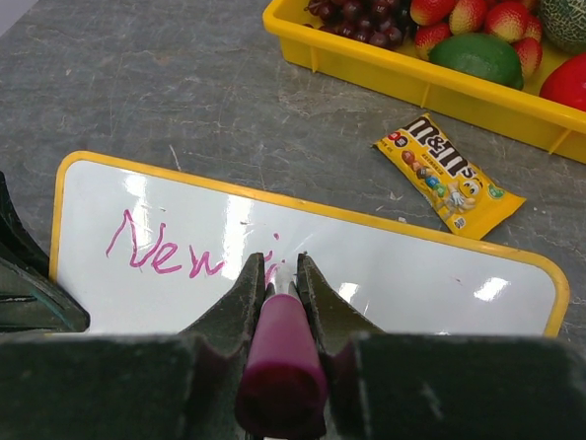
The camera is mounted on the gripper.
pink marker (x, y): x=282, y=361
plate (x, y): can't see any plate
